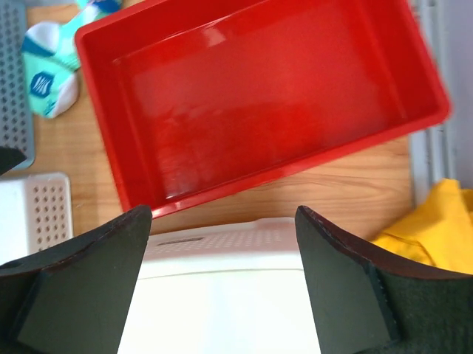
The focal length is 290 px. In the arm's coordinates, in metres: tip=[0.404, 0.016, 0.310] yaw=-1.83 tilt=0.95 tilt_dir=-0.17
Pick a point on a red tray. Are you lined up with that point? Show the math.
Red tray: at (222, 97)
Spot straight below the gripper: (252, 202)
Offset right in the picture: about -0.047 m
Offset up in the picture: about 0.165 m
Picture right, in the arm's axes = (cos(yaw), sin(yaw)) = (cos(-1.83), sin(-1.83)) = (-0.256, -0.967)
Picture up, in the arm's axes = (-sin(yaw), cos(yaw)) = (0.967, -0.256)
Move = offset right * picture right + offset up * picture up = -0.047 * (-0.256, -0.967) + 0.165 * (0.967, -0.256) = (0.172, 0.003) m
New position = tip + move = (0.404, 0.016) + (0.172, 0.003) = (0.576, 0.019) m
Distance to move = sqrt(0.172^2 + 0.003^2) = 0.172 m
Lined up (within 0.02 m)? 0.172 >= 0.02, so no
